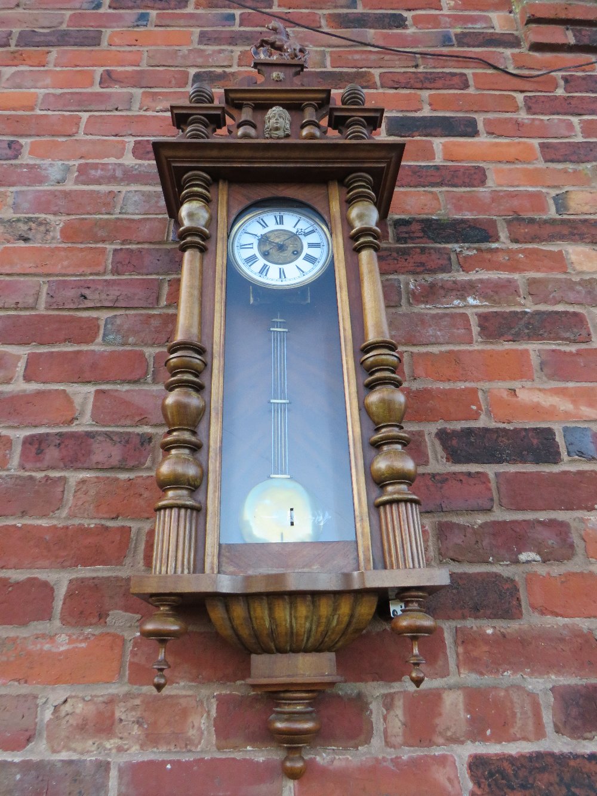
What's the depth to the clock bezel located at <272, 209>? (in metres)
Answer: 1.53m.
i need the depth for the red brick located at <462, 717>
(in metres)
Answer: 1.36m.
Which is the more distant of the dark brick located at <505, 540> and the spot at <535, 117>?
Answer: The spot at <535, 117>.
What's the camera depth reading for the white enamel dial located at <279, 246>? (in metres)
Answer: 1.50m.
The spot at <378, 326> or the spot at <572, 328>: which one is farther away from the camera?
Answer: The spot at <572, 328>.
